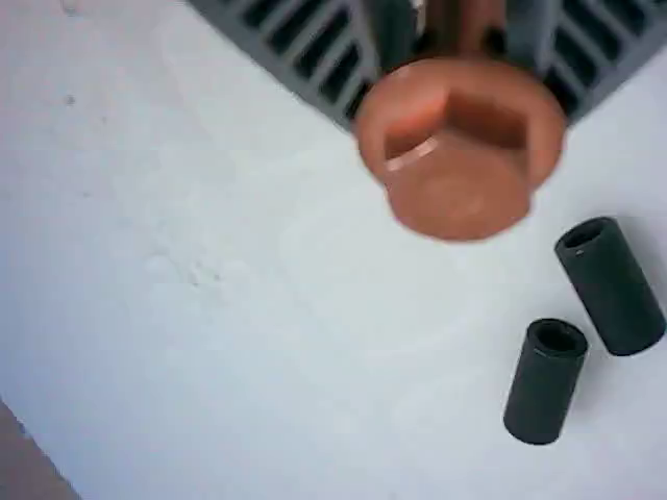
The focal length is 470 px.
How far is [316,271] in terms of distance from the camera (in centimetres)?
24.8

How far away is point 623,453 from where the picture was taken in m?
0.249

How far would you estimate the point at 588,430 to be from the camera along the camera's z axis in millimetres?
249

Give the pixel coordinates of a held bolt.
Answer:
(458, 146)
